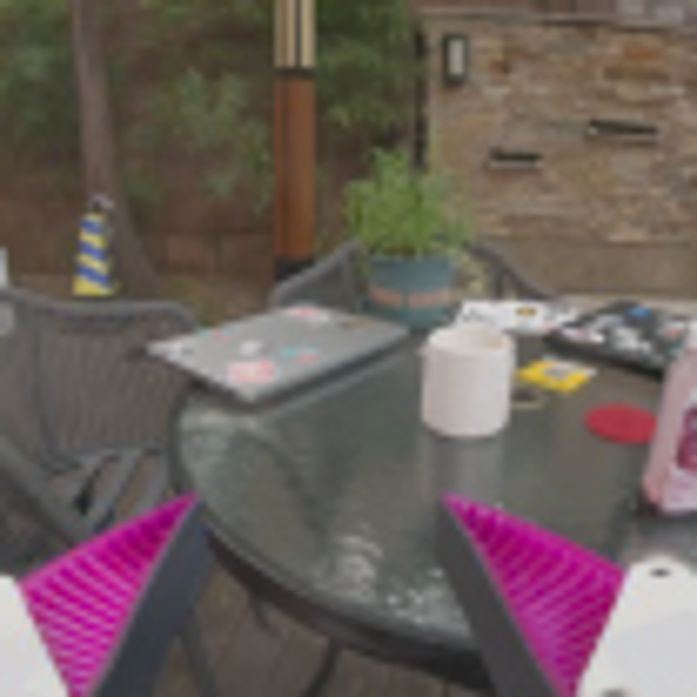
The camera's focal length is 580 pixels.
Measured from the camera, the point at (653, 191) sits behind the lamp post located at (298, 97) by two feet.
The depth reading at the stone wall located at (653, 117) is ten feet.
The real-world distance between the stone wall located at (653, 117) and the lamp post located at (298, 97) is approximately seven feet.
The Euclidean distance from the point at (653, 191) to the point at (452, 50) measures five feet.
